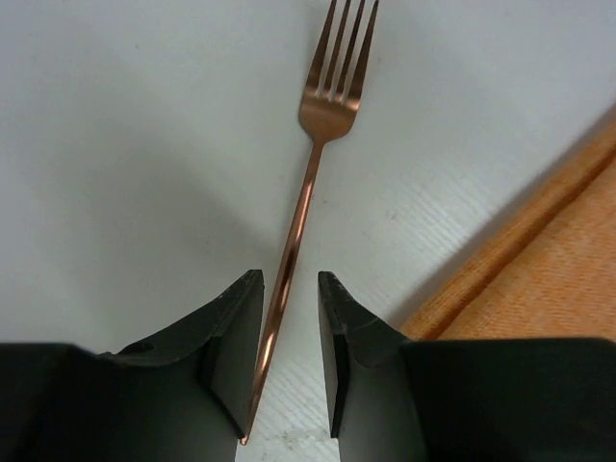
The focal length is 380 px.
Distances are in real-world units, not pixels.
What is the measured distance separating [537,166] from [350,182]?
0.087 meters

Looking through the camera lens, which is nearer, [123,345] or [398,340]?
[398,340]

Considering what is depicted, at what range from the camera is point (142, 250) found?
181mm

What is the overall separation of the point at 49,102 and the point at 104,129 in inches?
1.17

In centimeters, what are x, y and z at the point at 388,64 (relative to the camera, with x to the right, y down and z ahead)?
(3.6, -7.9, 17.2)

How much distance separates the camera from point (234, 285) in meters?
0.125

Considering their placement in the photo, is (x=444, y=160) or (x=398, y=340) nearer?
(x=398, y=340)

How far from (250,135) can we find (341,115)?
4.3 cm

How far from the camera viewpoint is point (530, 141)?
172 mm

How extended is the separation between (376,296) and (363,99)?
9.2cm

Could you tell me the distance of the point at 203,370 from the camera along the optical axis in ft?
0.215

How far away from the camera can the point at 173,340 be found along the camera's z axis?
7.9cm

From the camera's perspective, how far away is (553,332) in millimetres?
166

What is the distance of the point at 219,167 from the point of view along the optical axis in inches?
6.96

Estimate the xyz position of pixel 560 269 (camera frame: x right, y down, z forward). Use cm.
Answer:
(10.6, 1.4, 15.8)

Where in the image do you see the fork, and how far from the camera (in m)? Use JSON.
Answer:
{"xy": [308, 173], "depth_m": 0.173}

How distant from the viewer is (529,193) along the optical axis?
17.4 cm

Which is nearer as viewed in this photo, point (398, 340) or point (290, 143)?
point (398, 340)
